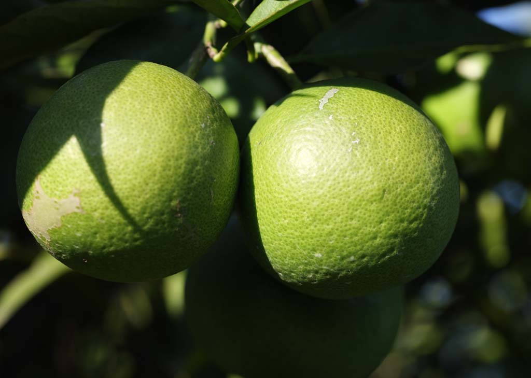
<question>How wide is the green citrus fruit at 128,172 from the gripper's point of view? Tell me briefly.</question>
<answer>0.070 metres or so.</answer>
